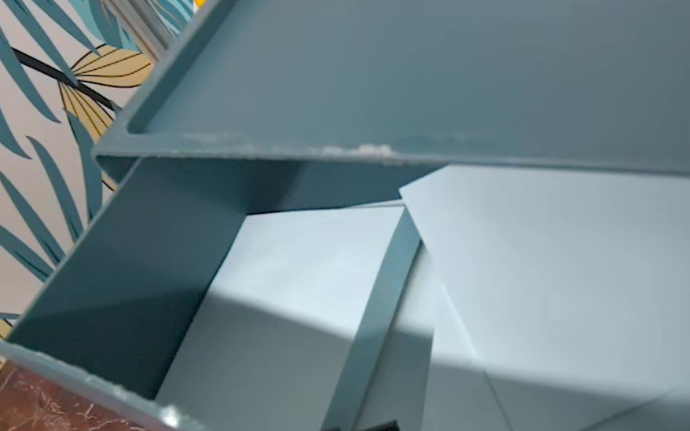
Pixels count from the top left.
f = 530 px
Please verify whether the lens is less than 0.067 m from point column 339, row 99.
Nope

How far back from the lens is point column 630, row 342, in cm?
~10.6 cm

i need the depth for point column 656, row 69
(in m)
~0.087 m

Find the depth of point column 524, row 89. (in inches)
~3.9 in

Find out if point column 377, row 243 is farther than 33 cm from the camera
Nope

